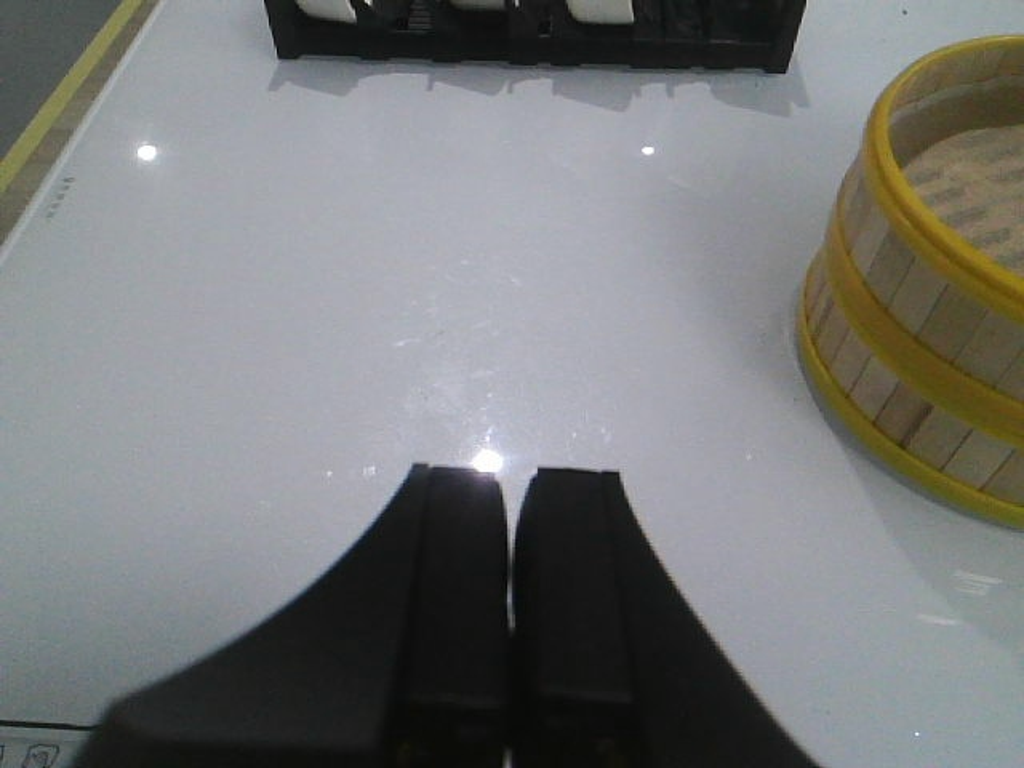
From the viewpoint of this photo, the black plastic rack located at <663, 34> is 60.3 centimeters away.
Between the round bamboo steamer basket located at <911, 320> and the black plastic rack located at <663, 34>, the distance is 35.1 centimeters.
